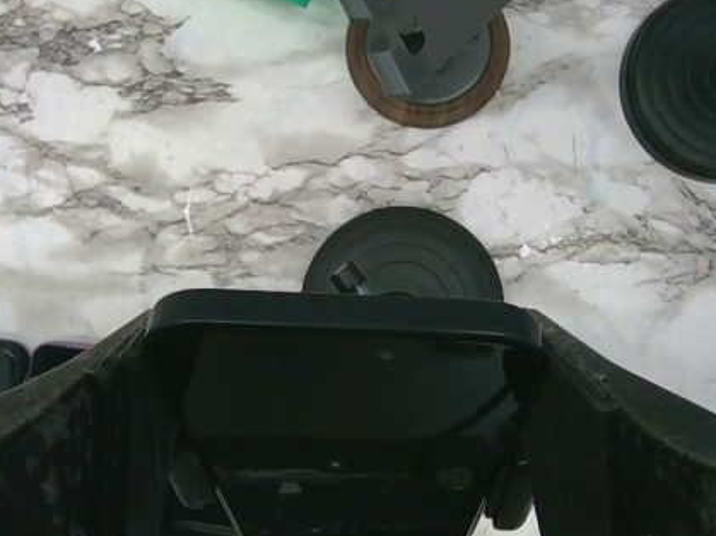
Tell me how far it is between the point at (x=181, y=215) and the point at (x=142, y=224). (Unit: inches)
About 0.9 inches.
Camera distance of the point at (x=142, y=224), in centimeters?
39.1 centimeters or so.
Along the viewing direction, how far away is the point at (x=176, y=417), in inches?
Roughly 5.5 inches from the viewpoint.
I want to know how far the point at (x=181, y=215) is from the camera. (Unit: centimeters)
Roughly 39.0 centimeters.
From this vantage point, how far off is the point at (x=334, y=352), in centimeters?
The depth is 11.7 centimeters.
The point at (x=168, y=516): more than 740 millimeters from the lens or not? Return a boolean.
false
